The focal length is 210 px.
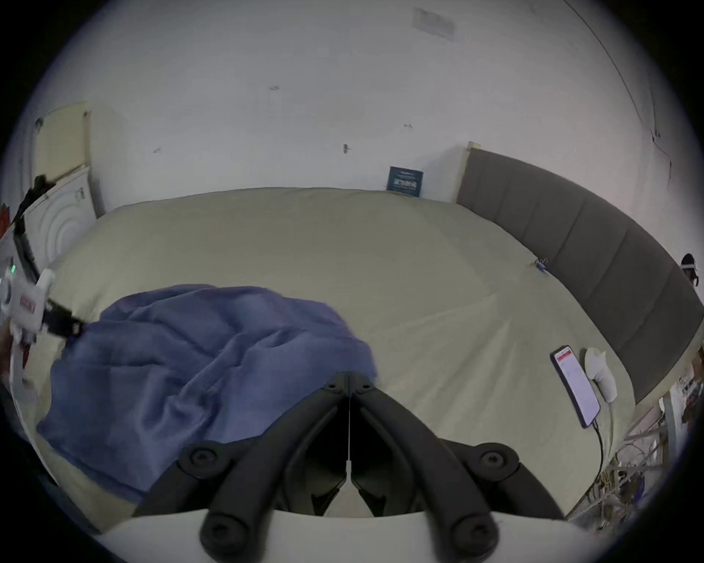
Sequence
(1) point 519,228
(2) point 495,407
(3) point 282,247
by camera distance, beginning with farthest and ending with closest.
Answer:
1. (1) point 519,228
2. (3) point 282,247
3. (2) point 495,407

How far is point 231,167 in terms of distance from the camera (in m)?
0.753

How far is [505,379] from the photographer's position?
0.213 m

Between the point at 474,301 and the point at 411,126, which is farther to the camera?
the point at 411,126

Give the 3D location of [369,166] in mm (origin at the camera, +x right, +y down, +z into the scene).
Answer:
(81, -527, 866)

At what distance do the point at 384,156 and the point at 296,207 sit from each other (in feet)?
1.743

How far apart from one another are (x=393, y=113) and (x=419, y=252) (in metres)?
0.731

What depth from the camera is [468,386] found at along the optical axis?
208 mm

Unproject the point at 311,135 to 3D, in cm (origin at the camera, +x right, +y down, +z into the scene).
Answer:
(-17.3, -62.0, 74.3)

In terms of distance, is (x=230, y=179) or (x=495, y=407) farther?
(x=230, y=179)

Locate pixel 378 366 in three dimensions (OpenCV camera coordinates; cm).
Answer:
(3.0, 9.8, 22.6)

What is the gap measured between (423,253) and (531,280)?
11.01 inches

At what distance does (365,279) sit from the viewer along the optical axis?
346 mm

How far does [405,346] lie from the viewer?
0.823ft

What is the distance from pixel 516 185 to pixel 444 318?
613mm

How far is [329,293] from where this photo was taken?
31.2 cm

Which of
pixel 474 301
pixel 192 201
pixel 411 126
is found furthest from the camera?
pixel 411 126

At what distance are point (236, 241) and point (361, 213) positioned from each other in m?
0.352

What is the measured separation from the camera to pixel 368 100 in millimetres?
669

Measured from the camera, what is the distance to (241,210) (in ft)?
1.833

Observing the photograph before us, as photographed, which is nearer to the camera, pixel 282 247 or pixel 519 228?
pixel 282 247

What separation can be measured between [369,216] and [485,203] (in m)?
0.500

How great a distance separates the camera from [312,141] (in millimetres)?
761
